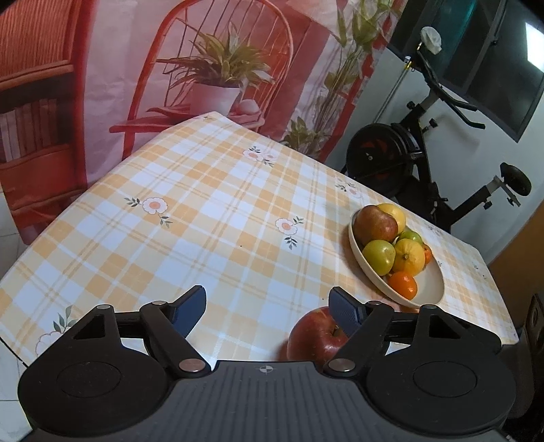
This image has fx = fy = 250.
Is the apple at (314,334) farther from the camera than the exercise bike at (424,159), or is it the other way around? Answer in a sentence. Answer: From the camera's viewpoint, the farther of the apple at (314,334) and the exercise bike at (424,159) is the exercise bike.
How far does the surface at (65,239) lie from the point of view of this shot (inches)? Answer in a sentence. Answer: Relative to the camera, the surface at (65,239) sits at a depth of 7.8 inches.
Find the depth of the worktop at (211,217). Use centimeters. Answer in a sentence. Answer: The distance between the lens and the worktop at (211,217) is 29.7 centimeters.
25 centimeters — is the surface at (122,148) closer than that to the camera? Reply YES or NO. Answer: NO
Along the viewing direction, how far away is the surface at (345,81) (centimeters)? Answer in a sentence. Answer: The distance from the camera to the surface at (345,81) is 82.6 centimeters.
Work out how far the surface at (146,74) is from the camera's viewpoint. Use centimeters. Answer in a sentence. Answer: In this image, the depth of the surface at (146,74) is roughly 40.4 centimeters.
